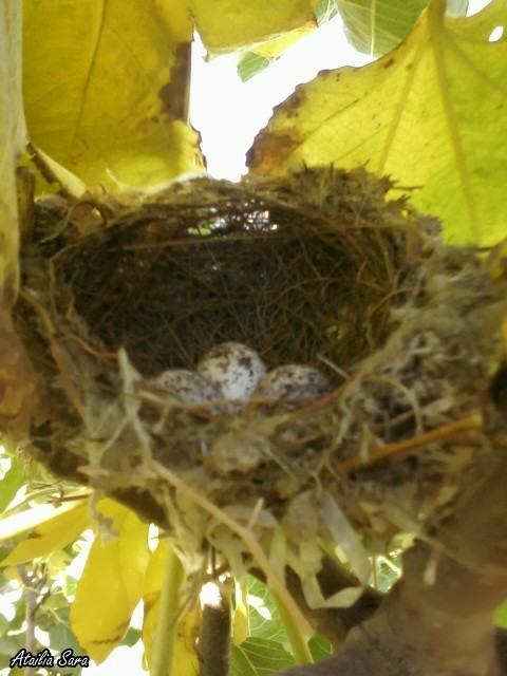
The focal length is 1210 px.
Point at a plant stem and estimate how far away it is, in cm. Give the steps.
Pixel: (293, 633)
Endpoints: (273, 592), (307, 663)
Size in the image = √((307 − 273)² + (663 − 592)²) = 79 px
Actual size ≈ 3.1 cm
Depth = focal length × actual size ÷ size in the image = 1210 × 3.1 ÷ 79 = 47.5 cm
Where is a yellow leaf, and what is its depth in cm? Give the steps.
Pixel: (110, 583)
Endpoints: (93, 657), (127, 509)
Size in the image = √((127 − 93)² + (657 − 509)²) = 152 px
Actual size ≈ 6.9 cm
Depth = focal length × actual size ÷ size in the image = 1210 × 6.9 ÷ 152 = 54.9 cm
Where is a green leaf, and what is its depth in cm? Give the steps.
Pixel: (265, 614)
Endpoints: (248, 576), (287, 651)
Size in the image = √((287 − 248)² + (651 − 576)²) = 85 px
Actual size ≈ 4.9 cm
Depth = focal length × actual size ÷ size in the image = 1210 × 4.9 ÷ 85 = 69.8 cm
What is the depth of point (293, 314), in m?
0.56
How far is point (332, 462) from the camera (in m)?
0.40
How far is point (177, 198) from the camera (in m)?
0.53
